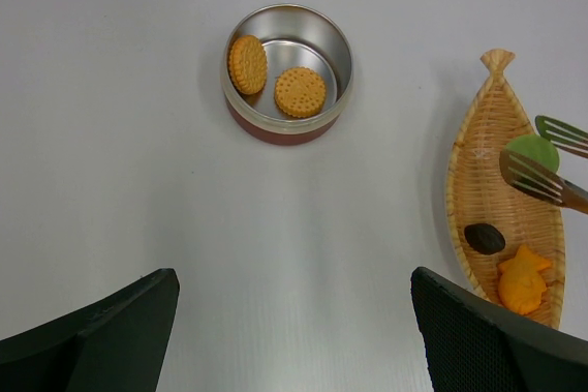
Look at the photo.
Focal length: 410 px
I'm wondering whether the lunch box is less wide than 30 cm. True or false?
True.
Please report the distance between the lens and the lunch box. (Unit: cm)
34.3 cm.
